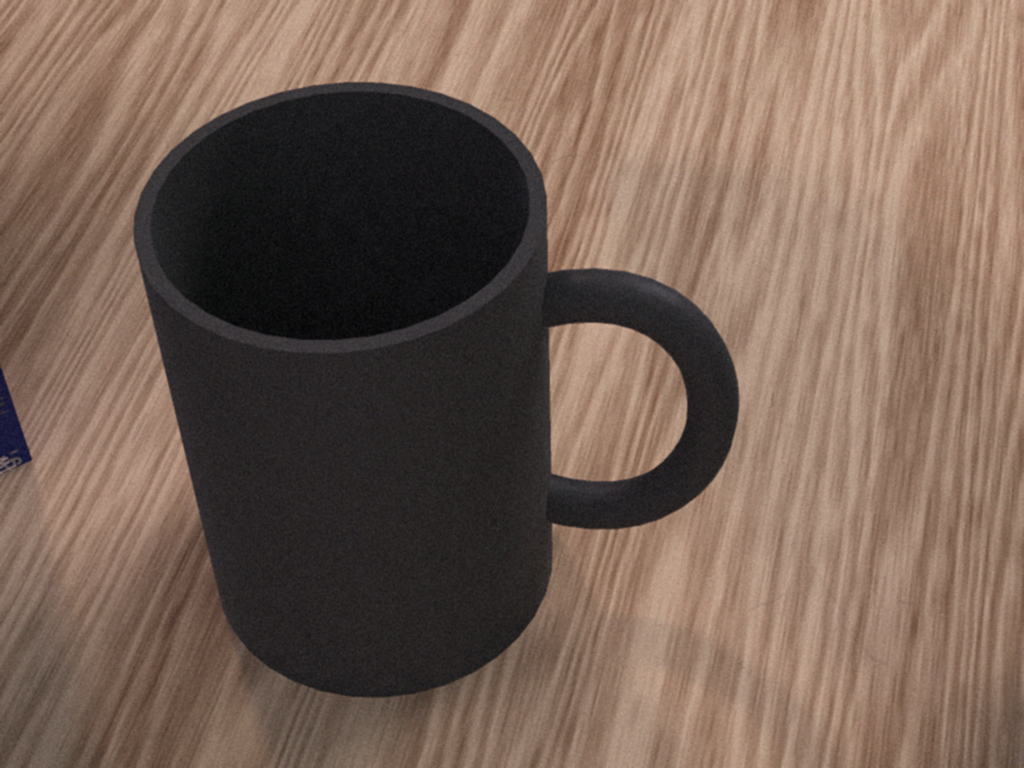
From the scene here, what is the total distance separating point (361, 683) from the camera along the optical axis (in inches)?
14.13

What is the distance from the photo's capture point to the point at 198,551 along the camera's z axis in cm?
39.0

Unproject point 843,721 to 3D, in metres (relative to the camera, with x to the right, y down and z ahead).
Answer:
(0.066, 0.068, 0.355)

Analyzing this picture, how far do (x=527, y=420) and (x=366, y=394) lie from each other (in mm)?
43

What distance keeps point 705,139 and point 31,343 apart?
0.612 feet

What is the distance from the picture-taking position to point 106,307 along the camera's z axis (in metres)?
0.445

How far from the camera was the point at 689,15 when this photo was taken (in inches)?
20.67

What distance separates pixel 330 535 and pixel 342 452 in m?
0.023

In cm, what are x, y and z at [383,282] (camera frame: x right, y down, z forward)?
(-2.7, -2.1, 37.5)

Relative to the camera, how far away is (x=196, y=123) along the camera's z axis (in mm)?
496

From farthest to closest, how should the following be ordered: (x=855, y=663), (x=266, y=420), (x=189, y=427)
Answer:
1. (x=855, y=663)
2. (x=189, y=427)
3. (x=266, y=420)

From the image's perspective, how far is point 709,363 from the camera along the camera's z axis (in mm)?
325

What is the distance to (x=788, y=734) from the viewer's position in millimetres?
354

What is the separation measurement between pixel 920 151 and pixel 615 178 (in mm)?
83

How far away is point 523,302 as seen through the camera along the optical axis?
308 mm

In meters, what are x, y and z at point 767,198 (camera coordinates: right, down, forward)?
(0.067, -0.049, 0.467)

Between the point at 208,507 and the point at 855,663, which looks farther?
the point at 855,663

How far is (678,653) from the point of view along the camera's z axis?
36.8cm

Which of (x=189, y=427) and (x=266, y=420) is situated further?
(x=189, y=427)

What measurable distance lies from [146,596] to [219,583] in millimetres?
24

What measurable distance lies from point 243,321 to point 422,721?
8.9 cm

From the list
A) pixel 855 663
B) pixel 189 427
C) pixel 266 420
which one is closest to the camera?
pixel 266 420
